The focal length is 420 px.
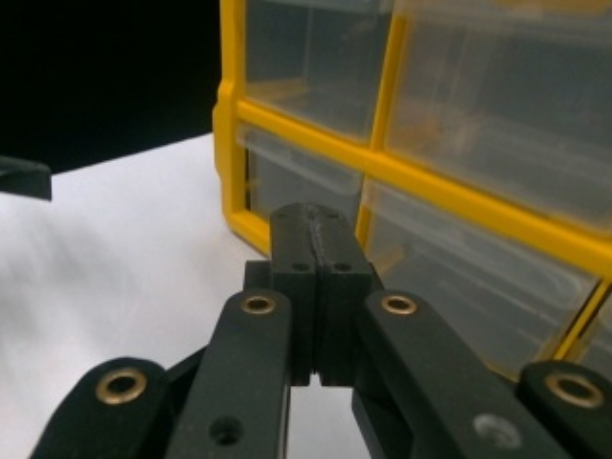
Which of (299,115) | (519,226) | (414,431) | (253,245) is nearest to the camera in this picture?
(414,431)

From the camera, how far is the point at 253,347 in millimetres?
63

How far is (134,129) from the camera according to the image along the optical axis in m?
1.038

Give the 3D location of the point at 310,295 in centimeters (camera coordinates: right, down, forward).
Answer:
(0.1, 1.3, 8.4)

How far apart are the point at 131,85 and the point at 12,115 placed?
275 mm

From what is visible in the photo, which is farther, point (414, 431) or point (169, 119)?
point (169, 119)

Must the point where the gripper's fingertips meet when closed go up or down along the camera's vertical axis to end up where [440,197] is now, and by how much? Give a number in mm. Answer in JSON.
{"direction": "up", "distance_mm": 22}

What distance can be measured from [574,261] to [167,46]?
1.069 meters

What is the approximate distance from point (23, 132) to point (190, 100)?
0.431 m

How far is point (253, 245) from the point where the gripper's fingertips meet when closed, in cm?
24.8

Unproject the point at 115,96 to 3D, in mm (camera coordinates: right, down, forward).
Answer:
(-462, -323, 969)

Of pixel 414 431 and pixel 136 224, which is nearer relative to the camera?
pixel 414 431

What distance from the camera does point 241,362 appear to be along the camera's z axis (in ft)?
0.197

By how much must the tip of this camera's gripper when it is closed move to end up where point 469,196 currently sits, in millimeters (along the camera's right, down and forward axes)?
(78, -22, 91)

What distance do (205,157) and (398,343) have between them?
0.465 meters

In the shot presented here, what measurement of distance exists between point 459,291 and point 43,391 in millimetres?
239

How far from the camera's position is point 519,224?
191mm

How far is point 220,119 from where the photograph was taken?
1.036 ft

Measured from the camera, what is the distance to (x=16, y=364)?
9.28 inches

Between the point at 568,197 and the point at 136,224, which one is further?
the point at 136,224

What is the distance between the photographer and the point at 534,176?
186 millimetres

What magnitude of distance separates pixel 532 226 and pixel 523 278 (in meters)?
0.023

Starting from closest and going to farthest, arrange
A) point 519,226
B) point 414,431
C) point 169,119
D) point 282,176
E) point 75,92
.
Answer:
point 414,431 → point 519,226 → point 282,176 → point 75,92 → point 169,119

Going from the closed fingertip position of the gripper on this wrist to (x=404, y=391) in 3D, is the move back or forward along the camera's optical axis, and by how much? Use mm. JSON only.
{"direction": "back", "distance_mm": 52}

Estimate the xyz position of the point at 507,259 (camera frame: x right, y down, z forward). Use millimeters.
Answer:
(90, 13, 195)

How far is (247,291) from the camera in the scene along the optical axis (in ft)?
0.258

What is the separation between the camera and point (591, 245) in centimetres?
17.5
